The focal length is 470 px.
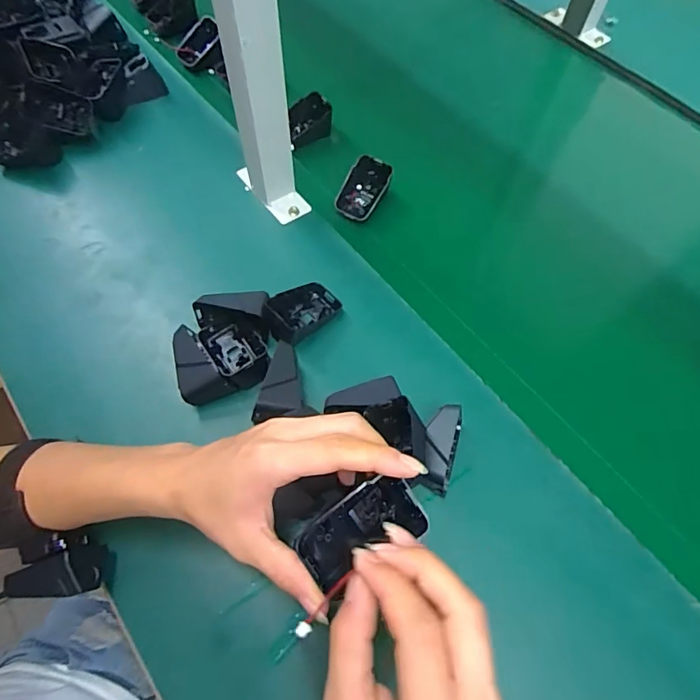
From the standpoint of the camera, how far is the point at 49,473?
1.045ft

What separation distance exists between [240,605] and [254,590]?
14 millimetres

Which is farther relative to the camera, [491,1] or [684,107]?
[491,1]

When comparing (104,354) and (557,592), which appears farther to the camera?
(104,354)

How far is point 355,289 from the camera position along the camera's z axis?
0.487 m

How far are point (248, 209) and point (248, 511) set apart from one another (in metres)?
0.375

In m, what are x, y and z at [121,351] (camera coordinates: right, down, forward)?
(-0.216, 0.001, 0.445)

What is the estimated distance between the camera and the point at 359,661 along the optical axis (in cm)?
20.8

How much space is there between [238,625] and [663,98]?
830mm

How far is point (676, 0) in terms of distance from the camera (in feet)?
2.577

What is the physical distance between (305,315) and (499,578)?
0.288m

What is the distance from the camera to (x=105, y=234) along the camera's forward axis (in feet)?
1.658

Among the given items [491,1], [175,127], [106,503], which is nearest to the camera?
[106,503]

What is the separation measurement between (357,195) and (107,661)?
1.726 ft

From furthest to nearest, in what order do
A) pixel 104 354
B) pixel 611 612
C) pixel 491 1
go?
pixel 491 1 > pixel 104 354 > pixel 611 612

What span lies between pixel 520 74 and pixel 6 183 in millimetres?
693

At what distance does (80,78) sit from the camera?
0.566m

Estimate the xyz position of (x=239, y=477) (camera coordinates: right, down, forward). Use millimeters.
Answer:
(-62, 71, 263)

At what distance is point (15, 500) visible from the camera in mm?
314

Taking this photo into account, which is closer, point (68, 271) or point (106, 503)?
point (106, 503)

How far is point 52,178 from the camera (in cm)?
53.1

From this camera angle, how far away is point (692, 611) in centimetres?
35.2

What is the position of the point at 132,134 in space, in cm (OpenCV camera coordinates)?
(-26.6, -26.4, 57.7)
